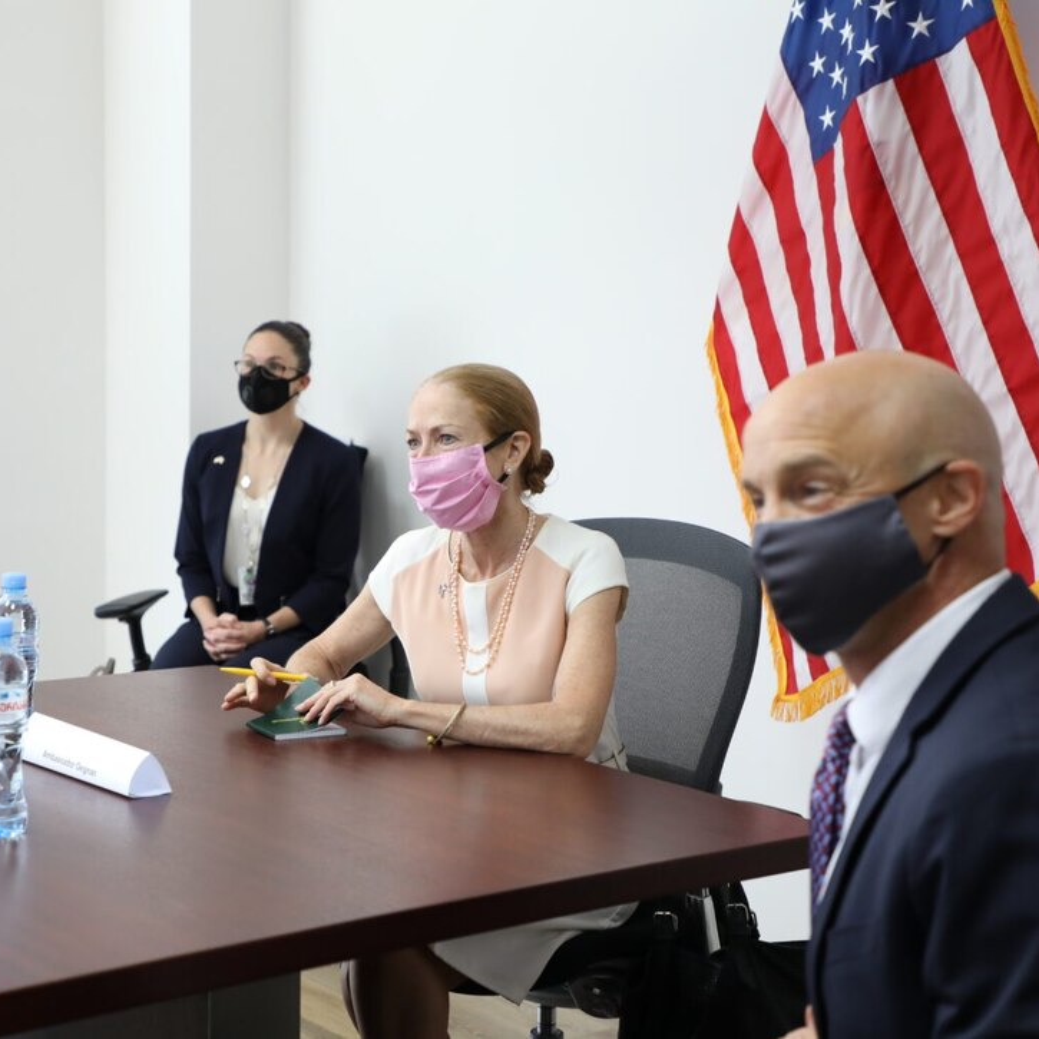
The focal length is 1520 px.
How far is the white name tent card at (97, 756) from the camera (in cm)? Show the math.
Opposite edges: (24, 734), (171, 786)
Physical size ≈ 20.5 cm
Apparent size = √((171 - 24)² + (786 - 734)²) = 156 px
Distance = focal length × physical size / apparent size = 1520 × 20.5 / 156 = 199.7 cm
